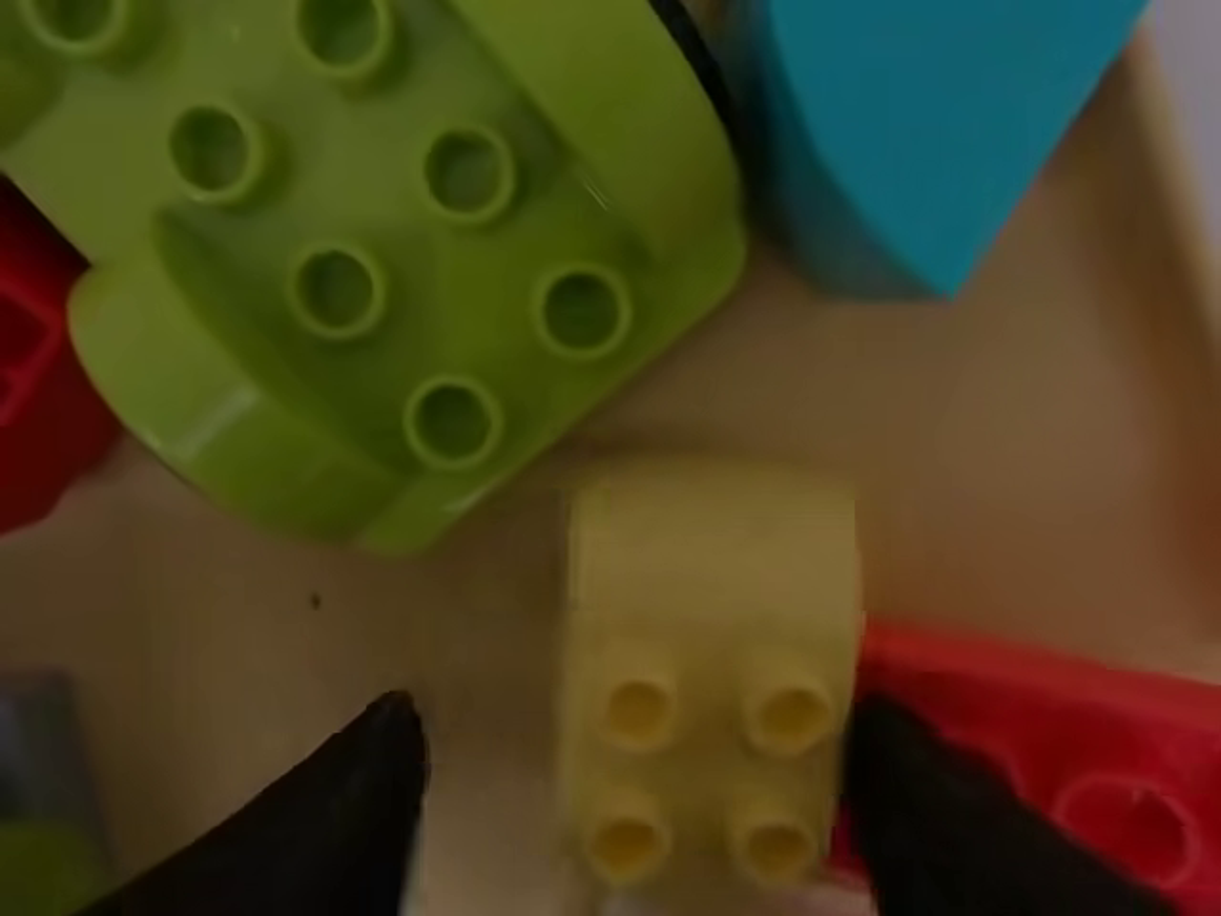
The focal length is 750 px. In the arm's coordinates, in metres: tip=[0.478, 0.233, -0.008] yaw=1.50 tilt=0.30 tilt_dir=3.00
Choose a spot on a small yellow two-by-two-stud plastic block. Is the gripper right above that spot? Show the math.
Small yellow two-by-two-stud plastic block: pixel (708, 573)
Spot straight below the gripper: (630, 735)
Gap right in the picture ≈ 0.008 m
Gap up in the picture ≈ 0.025 m
Picture right, in the arm's axes = (cos(yaw), sin(yaw)) = (cos(1.50), sin(1.50)) = (0.071, 0.997)
Picture up, in the arm's axes = (-sin(yaw), cos(yaw)) = (-0.997, 0.071)
Move = gap right · picture right + gap up · picture up = 0.008 · (0.071, 0.997) + 0.025 · (-0.997, 0.071) = (-0.024, 0.010) m
Target = tip + move = (0.478, 0.233) + (-0.024, 0.010) = (0.454, 0.243) m
Distance to move = √((-0.024)² + 0.010²) = 0.026 m
Lined up (within 0.02 m)? 0.026 ≥ 0.02, so no
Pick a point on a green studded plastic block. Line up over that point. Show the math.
Green studded plastic block: pixel (390, 247)
Spot straight below the gripper: (630, 735)
Gap right in the picture ≈ -0.023 m
Gap up in the picture ≈ 0.059 m
Picture right, in the arm's axes = (cos(yaw), sin(yaw)) = (cos(1.50), sin(1.50)) = (0.071, 0.997)
Picture up, in the arm's axes = (-sin(yaw), cos(yaw)) = (-0.997, 0.071)
Move = gap right · picture right + gap up · picture up = -0.023 · (0.071, 0.997) + 0.059 · (-0.997, 0.071) = (-0.060, -0.019) m
Target = tip + move = (0.478, 0.233) + (-0.060, -0.019) = (0.418, 0.214) m
Distance to move = √((-0.060)² + (-0.019)²) = 0.063 m
Lined up before moving (within 0.02 m)? 0.063 ≥ 0.02, so no
